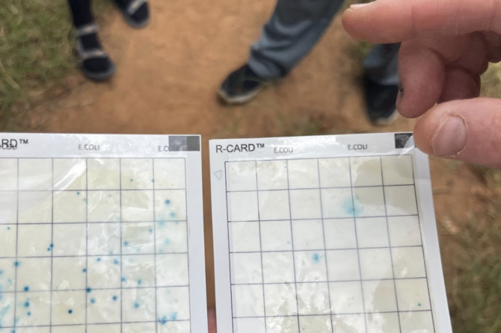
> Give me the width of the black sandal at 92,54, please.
around 0.3 feet
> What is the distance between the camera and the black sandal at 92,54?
around 6.0 feet
